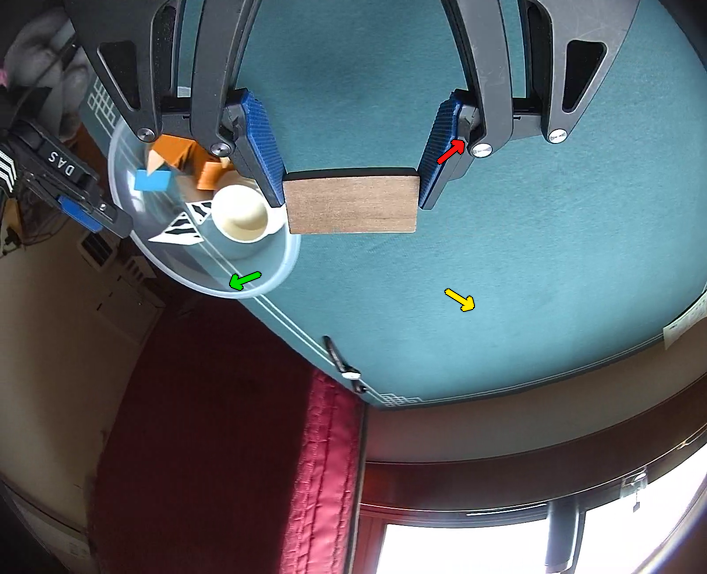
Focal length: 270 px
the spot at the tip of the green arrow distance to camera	28.4cm
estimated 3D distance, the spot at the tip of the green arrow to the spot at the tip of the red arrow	27.6cm
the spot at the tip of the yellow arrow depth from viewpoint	27.6cm
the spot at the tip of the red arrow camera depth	7.2cm
